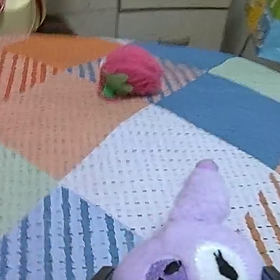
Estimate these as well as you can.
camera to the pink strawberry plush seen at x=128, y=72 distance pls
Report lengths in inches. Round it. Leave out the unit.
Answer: 13
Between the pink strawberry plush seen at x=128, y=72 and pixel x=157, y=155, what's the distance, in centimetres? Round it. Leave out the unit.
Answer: 8
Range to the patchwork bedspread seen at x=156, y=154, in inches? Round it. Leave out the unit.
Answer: 12
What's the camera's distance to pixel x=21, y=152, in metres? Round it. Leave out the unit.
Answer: 0.30
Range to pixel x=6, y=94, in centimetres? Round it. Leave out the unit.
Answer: 37
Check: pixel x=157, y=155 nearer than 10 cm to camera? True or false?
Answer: false
